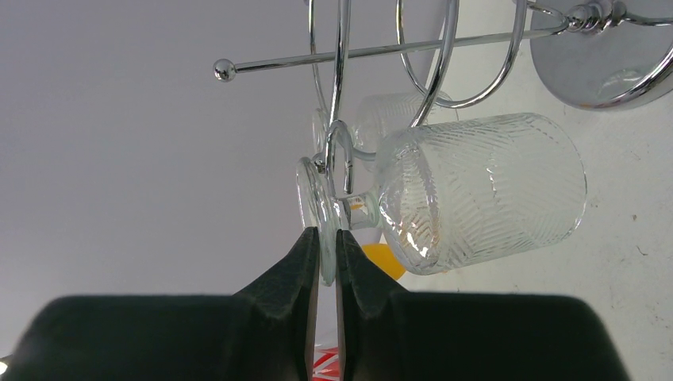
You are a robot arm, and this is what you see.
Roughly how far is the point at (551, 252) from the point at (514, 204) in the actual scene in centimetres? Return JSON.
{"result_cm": 29.2}
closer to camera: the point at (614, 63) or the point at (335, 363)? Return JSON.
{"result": "point at (614, 63)"}
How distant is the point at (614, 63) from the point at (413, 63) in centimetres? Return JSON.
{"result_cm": 33.3}
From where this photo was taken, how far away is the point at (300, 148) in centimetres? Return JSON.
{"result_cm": 64.4}
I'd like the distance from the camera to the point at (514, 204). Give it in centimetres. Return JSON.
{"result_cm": 14.0}
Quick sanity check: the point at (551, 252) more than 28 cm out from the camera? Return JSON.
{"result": true}
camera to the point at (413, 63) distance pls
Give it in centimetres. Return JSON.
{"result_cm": 56.4}
